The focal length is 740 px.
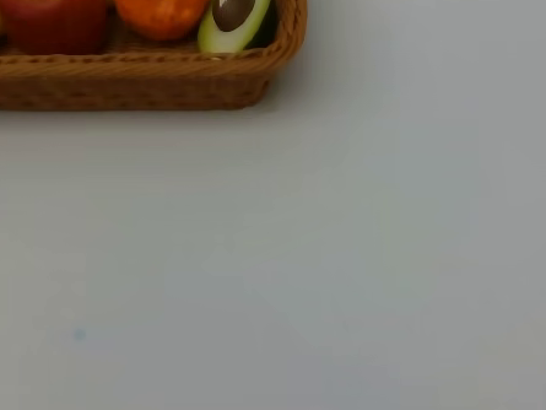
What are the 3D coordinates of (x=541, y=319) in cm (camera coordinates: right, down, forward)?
(14.9, 6.4, 42.5)

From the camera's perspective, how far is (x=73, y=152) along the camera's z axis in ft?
1.73

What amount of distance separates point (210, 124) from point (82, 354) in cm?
19.6

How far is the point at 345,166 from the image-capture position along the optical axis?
1.660 feet

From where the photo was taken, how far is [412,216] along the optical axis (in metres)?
0.48

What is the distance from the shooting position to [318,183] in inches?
19.58

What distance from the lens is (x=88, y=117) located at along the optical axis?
550 millimetres

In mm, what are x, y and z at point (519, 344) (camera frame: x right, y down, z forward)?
(134, 76, 416)

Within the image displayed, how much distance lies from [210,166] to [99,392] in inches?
6.87

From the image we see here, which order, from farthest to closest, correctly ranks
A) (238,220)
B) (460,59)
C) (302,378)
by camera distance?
(460,59), (238,220), (302,378)

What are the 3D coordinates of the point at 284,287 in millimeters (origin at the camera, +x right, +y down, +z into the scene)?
(7, 50, 445)

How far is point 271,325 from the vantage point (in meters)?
0.43

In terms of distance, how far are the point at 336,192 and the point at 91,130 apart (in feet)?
0.62

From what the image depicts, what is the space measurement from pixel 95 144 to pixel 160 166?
56mm

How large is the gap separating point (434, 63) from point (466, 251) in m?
0.18

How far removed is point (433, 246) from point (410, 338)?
2.63 inches

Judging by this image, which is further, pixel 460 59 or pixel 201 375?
pixel 460 59

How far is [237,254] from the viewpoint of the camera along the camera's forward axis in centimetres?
46.2

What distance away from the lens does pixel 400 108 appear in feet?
1.77

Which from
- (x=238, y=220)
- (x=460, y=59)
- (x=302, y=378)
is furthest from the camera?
(x=460, y=59)

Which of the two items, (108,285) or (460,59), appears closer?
(108,285)

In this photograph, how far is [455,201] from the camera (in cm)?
48.2

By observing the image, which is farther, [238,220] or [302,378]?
[238,220]
